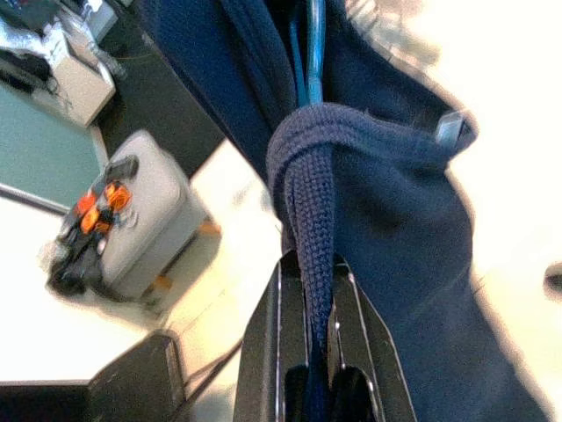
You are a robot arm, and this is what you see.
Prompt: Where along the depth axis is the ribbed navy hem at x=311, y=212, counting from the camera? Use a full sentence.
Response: The estimated depth of the ribbed navy hem at x=311, y=212 from the camera is 8.0 cm.

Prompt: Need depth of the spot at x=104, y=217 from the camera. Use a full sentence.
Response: The distance between the lens and the spot at x=104, y=217 is 118.5 cm.

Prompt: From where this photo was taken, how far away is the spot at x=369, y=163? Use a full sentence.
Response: Measured from the camera, the spot at x=369, y=163 is 9.6 cm away.

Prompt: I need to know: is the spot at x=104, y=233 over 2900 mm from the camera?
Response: No.

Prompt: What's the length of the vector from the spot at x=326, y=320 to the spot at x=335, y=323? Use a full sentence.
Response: The straight-line distance between the spot at x=326, y=320 and the spot at x=335, y=323 is 0.4 cm.

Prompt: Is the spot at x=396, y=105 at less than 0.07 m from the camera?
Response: No.

